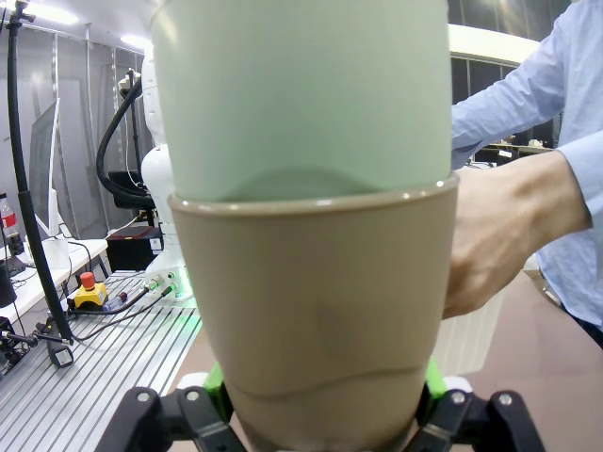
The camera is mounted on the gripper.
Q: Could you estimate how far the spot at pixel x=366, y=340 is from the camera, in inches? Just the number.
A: 2.7
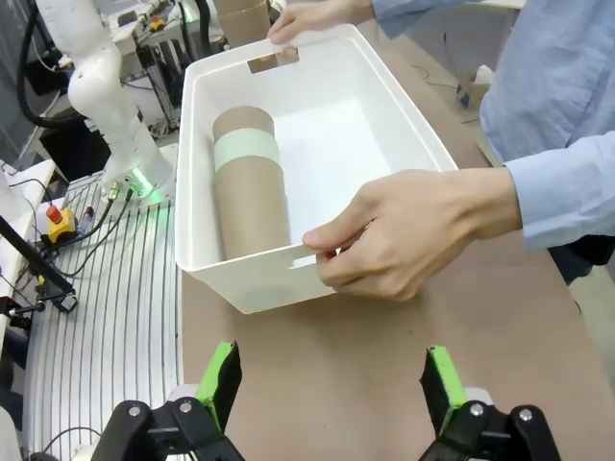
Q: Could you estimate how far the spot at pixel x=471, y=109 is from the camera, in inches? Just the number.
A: 84.3
